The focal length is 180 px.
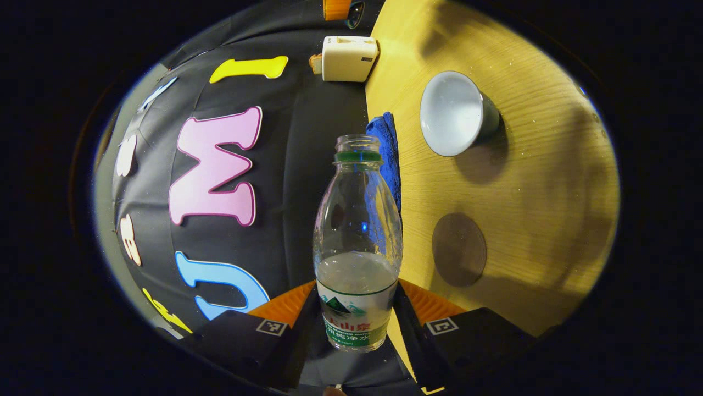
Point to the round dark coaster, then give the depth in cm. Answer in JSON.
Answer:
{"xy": [458, 249], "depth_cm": 16.9}

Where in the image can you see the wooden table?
[549, 220]

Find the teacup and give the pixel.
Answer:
(457, 114)

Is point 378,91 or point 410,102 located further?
point 378,91

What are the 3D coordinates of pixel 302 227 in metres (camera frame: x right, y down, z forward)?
(-0.120, 0.075, 0.409)

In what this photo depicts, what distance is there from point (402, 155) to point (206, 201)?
46.5 cm

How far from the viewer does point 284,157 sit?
0.40 m

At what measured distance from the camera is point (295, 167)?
40.9 cm

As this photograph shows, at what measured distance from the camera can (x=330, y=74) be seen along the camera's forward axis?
0.41 metres

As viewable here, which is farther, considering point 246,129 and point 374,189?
point 246,129

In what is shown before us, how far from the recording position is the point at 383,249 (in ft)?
0.31

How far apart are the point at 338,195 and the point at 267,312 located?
9.4 centimetres

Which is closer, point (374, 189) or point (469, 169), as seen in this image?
point (374, 189)

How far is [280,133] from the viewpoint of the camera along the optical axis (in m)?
0.40

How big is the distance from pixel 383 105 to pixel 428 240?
1.213ft

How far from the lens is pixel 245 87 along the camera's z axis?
13.89 inches

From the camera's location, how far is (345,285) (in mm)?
91

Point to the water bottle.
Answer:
[357, 242]

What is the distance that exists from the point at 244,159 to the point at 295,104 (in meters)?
0.23

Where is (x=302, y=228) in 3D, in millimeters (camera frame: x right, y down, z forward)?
(-120, 76, 409)

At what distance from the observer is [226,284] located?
1.067ft
